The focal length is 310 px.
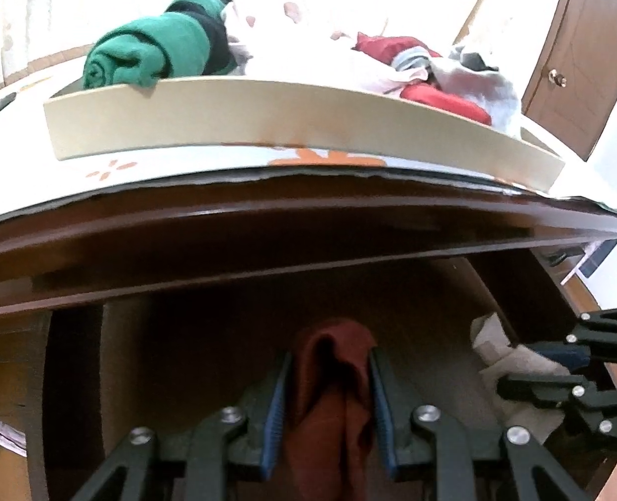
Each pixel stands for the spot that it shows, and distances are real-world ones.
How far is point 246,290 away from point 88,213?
0.175 meters

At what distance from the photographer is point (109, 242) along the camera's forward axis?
0.087 metres

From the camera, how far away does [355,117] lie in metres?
0.114

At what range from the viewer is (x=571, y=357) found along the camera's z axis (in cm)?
13.6

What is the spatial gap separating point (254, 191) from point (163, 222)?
0.032m

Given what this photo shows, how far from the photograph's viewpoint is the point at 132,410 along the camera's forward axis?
160mm

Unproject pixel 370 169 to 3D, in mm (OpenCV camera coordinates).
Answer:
(24, -32, 115)

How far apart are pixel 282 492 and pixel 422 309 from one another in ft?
0.655

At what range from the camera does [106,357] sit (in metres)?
0.181

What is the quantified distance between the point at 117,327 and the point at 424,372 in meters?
0.251

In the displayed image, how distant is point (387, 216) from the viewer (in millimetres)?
121

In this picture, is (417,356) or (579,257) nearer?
(417,356)

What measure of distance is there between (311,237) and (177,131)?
0.069 meters

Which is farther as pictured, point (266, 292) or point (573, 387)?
point (266, 292)

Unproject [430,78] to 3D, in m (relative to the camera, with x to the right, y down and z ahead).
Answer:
(0.080, -0.120, 0.171)

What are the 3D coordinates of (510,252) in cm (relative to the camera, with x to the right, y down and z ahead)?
(21.3, -0.3, 27.0)

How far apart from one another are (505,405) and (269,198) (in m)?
0.180

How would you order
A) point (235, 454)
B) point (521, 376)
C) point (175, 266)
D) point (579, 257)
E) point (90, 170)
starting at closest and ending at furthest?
point (235, 454) → point (90, 170) → point (175, 266) → point (521, 376) → point (579, 257)

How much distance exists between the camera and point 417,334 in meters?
0.245

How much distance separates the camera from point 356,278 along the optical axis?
27.9 cm

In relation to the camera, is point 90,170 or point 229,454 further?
point 90,170

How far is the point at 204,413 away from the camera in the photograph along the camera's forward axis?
172 millimetres

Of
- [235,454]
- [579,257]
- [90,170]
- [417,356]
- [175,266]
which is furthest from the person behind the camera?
[579,257]
